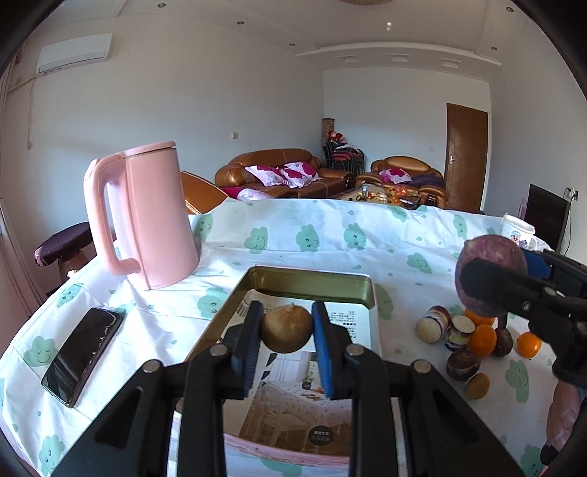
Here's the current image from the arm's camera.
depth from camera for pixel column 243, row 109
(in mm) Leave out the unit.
2619
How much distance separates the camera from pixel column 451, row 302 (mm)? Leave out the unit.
253
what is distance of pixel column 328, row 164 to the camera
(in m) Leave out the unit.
4.094
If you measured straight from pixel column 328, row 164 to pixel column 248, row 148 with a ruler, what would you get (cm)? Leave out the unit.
180.3
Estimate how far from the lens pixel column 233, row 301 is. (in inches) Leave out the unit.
9.2
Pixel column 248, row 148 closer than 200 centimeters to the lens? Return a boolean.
false
